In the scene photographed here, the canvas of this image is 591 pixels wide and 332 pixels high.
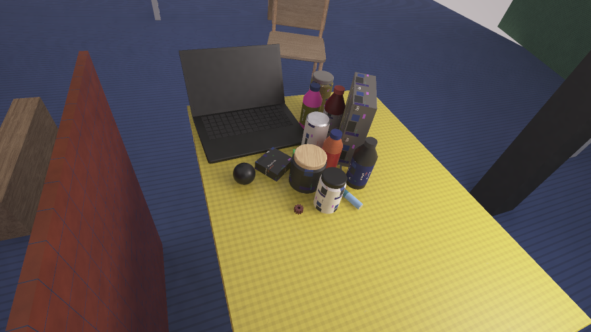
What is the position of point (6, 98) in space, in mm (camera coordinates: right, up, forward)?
(-2052, 480, 2073)

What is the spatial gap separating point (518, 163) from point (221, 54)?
1660mm

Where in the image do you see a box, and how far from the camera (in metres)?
(357,115), 0.719 metres

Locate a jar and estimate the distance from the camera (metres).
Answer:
[330, 190], 0.651 metres

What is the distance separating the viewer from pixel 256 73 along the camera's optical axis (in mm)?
944

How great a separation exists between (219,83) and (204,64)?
68mm

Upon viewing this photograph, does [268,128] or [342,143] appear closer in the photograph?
[342,143]

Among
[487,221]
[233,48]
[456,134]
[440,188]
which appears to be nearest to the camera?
[487,221]

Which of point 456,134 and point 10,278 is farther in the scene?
point 456,134

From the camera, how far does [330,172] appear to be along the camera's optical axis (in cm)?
66.3

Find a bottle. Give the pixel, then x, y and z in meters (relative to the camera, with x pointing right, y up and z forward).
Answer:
(333, 147), at (0.097, 0.046, 0.748)

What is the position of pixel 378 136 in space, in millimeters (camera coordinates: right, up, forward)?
(276, 97, 965)

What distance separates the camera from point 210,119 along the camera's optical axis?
90.0 cm

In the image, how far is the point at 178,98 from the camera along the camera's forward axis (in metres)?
2.329

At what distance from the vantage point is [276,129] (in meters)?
0.906

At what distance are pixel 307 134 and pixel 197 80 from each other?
37.4 centimetres

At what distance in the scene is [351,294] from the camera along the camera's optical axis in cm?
58.4

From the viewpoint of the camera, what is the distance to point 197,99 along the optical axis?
0.890 meters

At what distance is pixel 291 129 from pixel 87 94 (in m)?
0.532

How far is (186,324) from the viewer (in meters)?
1.217
